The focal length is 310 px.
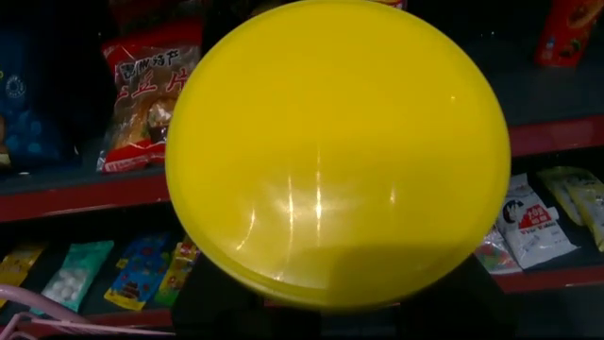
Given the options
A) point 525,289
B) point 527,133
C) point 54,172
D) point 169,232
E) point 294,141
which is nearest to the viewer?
point 294,141

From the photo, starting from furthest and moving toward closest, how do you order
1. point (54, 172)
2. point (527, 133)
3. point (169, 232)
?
1. point (169, 232)
2. point (54, 172)
3. point (527, 133)

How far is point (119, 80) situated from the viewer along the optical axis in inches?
20.53

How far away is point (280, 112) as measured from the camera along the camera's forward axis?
2.63 inches

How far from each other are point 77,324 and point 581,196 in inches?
43.84

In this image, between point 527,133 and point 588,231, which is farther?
point 588,231

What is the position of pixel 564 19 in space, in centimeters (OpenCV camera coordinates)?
(41.6, -25.1, 48.7)

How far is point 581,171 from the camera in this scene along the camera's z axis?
0.826m

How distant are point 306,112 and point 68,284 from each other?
3.679ft

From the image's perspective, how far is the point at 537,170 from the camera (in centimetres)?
84.4

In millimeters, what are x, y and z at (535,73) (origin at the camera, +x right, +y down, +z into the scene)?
(391, -175, 513)

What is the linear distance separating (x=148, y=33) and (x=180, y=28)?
0.188 ft

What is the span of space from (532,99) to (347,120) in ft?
1.714

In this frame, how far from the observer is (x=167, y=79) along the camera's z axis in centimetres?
49.3

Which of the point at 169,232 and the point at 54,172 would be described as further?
the point at 169,232

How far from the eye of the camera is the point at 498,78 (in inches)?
20.22

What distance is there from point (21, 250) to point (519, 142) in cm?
147.1

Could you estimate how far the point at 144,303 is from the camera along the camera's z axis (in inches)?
30.39

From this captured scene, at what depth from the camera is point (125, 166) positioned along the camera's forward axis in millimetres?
484

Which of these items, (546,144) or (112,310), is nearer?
(546,144)

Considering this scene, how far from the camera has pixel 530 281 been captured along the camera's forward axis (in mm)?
684

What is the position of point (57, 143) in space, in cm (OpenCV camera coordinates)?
(-43.2, -6.0, 53.5)

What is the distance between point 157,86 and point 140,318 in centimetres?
61.5
